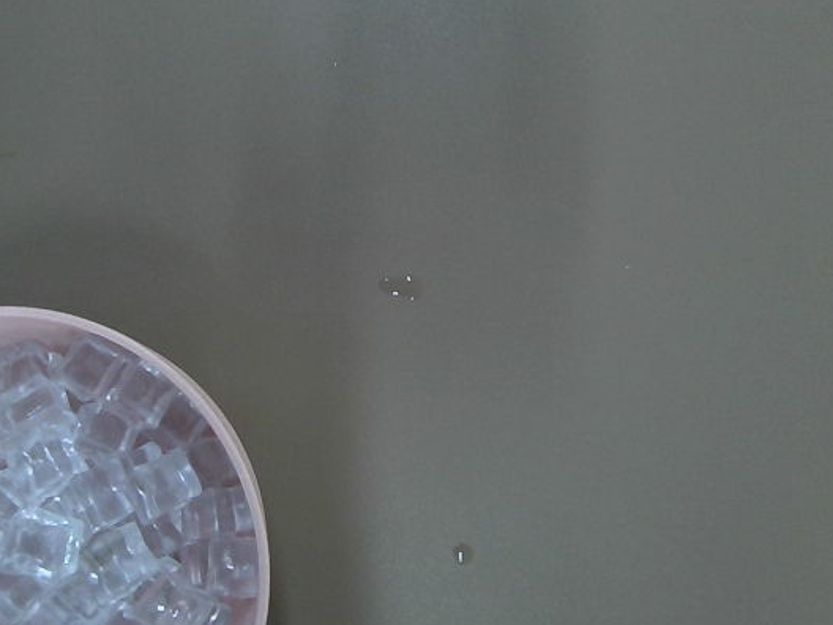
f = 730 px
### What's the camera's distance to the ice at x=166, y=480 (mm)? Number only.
312

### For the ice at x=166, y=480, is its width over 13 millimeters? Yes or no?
yes

